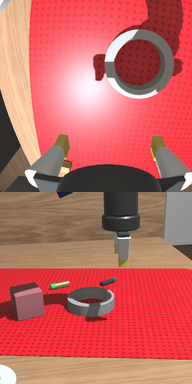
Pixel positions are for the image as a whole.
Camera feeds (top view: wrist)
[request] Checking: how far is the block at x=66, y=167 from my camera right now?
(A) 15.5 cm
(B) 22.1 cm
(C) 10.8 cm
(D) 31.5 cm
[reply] D
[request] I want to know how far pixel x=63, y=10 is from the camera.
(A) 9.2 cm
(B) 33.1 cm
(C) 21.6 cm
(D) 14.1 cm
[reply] C
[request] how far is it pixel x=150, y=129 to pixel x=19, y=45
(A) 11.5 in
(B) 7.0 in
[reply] A
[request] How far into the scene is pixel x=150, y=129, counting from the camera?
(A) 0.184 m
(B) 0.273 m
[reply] B
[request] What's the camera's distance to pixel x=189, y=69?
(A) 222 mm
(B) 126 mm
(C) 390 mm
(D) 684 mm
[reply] A
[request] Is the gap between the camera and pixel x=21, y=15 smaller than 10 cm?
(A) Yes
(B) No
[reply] B
